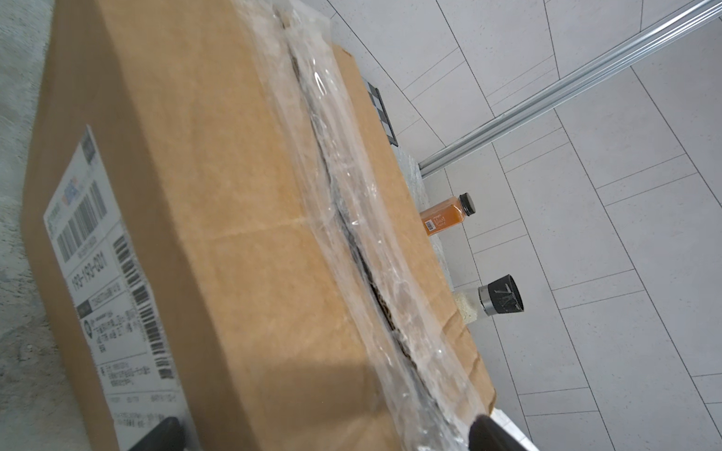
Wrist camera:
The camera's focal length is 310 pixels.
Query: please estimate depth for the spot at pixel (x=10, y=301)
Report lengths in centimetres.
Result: 13.5 cm
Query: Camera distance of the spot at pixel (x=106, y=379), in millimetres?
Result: 108 mm
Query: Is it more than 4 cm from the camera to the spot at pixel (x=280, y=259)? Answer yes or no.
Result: yes
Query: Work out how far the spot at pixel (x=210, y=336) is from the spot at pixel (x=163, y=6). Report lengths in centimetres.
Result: 8.7 cm
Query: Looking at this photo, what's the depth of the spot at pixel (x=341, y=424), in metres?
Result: 0.079 m
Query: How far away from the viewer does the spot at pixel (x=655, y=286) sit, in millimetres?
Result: 611 mm
